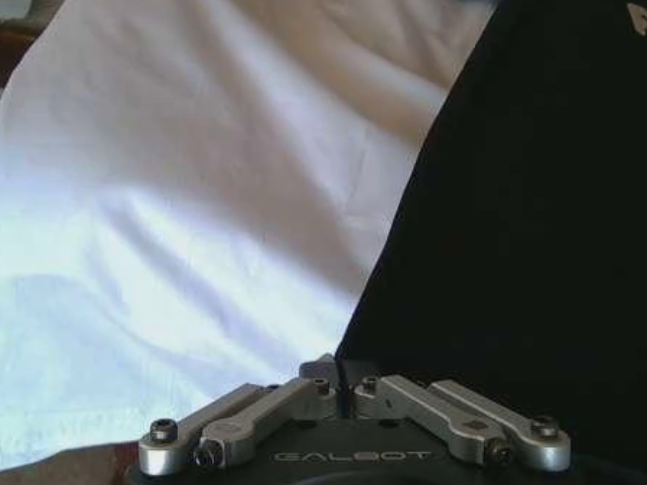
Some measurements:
Q1. Report the depth value at point column 338, row 71. In inches, please. Return JSON.
A1. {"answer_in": 15}

Q2. Report the depth value at point column 218, row 28. In inches, please. Return JSON.
A2. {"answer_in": 14}

Q3. Report the depth value at point column 214, row 264. In inches, please. Return JSON.
A3. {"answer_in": 12}

Q4. Report the depth value at point column 71, row 72. In inches, please. Return JSON.
A4. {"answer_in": 12}

